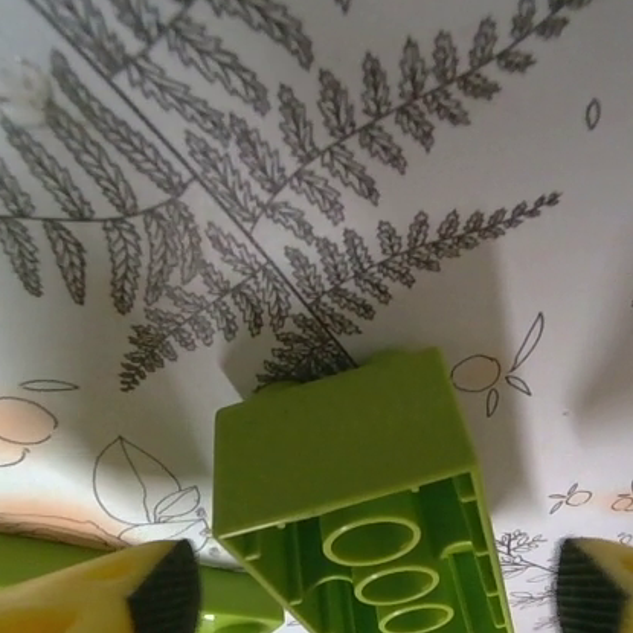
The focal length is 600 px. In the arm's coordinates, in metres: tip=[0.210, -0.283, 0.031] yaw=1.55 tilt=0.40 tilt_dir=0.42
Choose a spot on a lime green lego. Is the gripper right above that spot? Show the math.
Lime green lego: at (359, 513)
Going straight down, the gripper lands at: (375, 564)
Gap right in the picture ≈ -0.002 m
Gap up in the picture ≈ 0.024 m
Picture right, in the arm's axes = (cos(yaw), sin(yaw)) = (cos(1.55), sin(1.55)) = (0.021, 1.000)
Picture up, in the arm's axes = (-sin(yaw), cos(yaw)) = (-1.000, 0.021)
Move = gap right × picture right + gap up × picture up = -0.002 × (0.021, 1.000) + 0.024 × (-1.000, 0.021) = (-0.024, -0.001) m
Target = tip + move = (0.210, -0.283) + (-0.024, -0.001) = (0.186, -0.284) m
Distance to move = √((-0.024)² + (-0.001)²) = 0.024 m
Lined up (within 0.02 m)? 0.024 ≥ 0.02, so no
